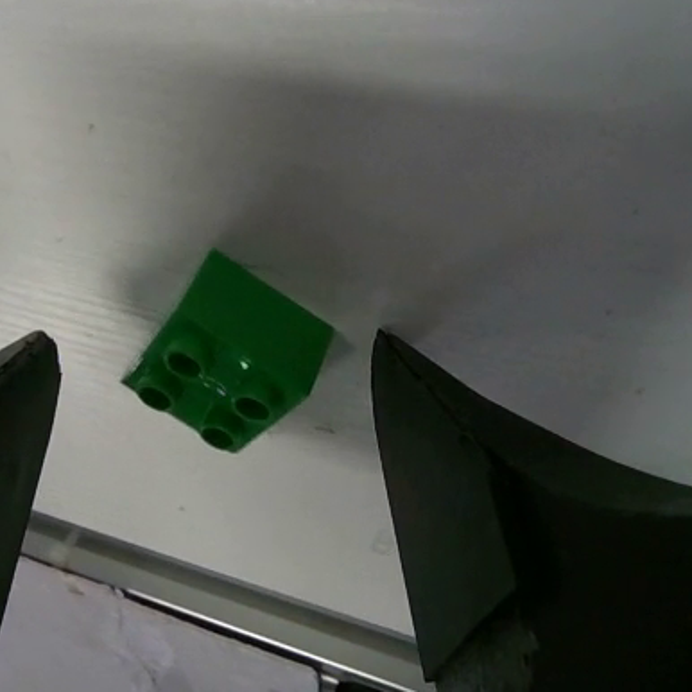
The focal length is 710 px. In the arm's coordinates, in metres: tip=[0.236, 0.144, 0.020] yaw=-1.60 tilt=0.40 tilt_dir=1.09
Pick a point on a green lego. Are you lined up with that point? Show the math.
Green lego: pixel (233, 359)
Going straight down, the gripper lands at: (214, 350)
Error right in the image ~ 0.007 m
Error up in the image ~ 0.006 m
Image right, in the arm's axes = (cos(yaw), sin(yaw)) = (cos(-1.60), sin(-1.60)) = (-0.029, -1.000)
Image up, in the arm's axes = (-sin(yaw), cos(yaw)) = (1.000, -0.029)
Move = error right * image right + error up * image up = 0.007 * (-0.029, -1.000) + 0.006 * (1.000, -0.029) = (0.006, -0.007) m
Target = tip + move = (0.236, 0.144) + (0.006, -0.007) = (0.242, 0.137) m
Length of the move = sqrt(0.006**2 + (-0.007)**2) = 0.009 m
Lined up (within 0.02 m)? 0.009 < 0.02, so yes
